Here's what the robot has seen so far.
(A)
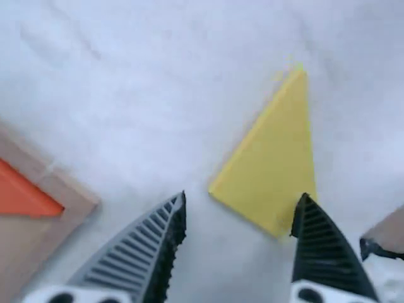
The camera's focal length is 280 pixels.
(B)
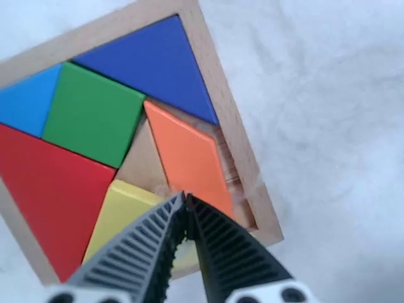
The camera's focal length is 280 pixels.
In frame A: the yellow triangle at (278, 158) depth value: 0.125 meters
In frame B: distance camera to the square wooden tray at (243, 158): 0.133 meters
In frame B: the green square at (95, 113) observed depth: 0.124 meters
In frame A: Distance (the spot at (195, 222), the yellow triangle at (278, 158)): 0.051 meters
